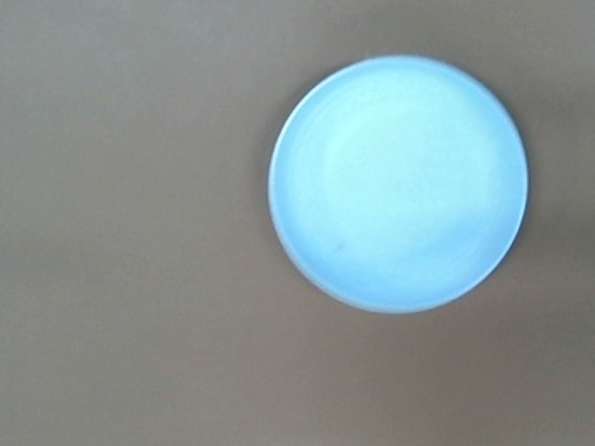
Judging by depth only, is the surface at (148, 424) nearer to the viewer than the blue plate @ (400, 182)? (Y/N)
N.

Compute the depth of the surface at (443, 153) in camera coordinates. (Unit: cm) Round it. Tell me briefly.
Maybe 51cm.

So how far away from us is the surface at (212, 331) in this picture, in cm? Round it. Tell me briefly.
59cm.

What's the z-distance of the surface at (514, 107) from the camera, in cm? Round it. Tell me briefly.
About 50cm from the camera.

What's the as-the-crow-flies distance from the blue plate @ (400, 182) to the surface at (514, 107), in cm? Round it. Answer in a sentence.
The distance is about 11cm.

How far is the surface at (134, 268) from where the picture was taken, in cm? Round it. Tell me briefly.
About 58cm.

What's the 3D distance the surface at (134, 268) to the surface at (212, 331), in cm? Round it. Tell me briefly.
Best guess: 9cm.

Work out how far the surface at (443, 307) is from the camera's viewpoint. (Unit: cm) Round it. Tell me briefly.
Approximately 55cm.

